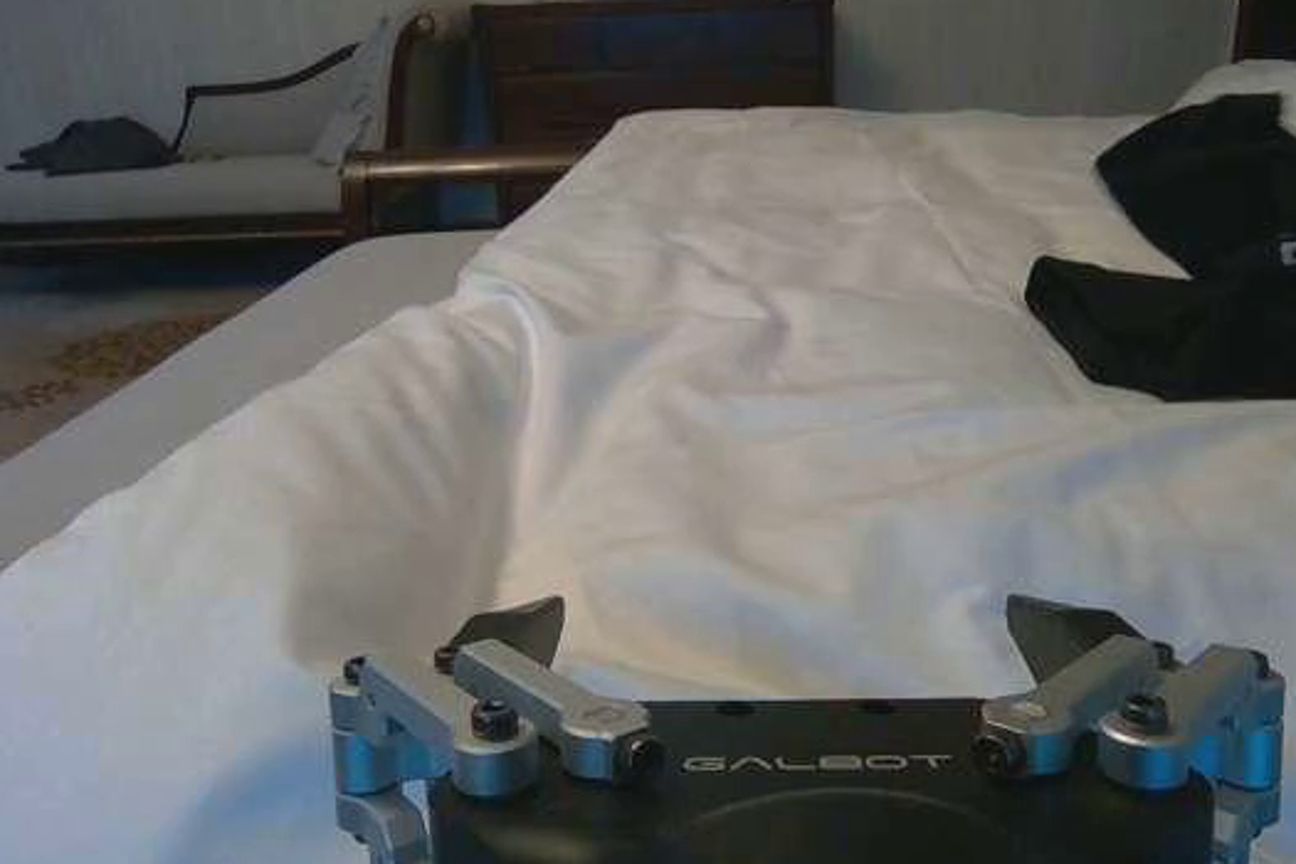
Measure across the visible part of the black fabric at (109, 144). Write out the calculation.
Actual span ≈ 47.6 cm
Edge pixels: (19, 152), (162, 140)
Apparent span = √((162 - 19)² + (152 - 140)²) = 144 px
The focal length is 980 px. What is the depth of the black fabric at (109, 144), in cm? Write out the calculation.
Distance from the camera = focal length × actual span / apparent span = 980 × 47.6 / 144 = 323.9 cm
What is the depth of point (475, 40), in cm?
318.0
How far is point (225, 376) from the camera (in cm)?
107.6
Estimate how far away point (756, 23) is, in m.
3.09
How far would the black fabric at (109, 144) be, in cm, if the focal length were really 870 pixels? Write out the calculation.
Distance from the camera = focal length × actual span / apparent span = 870 × 47.6 / 144 = 287.6 cm
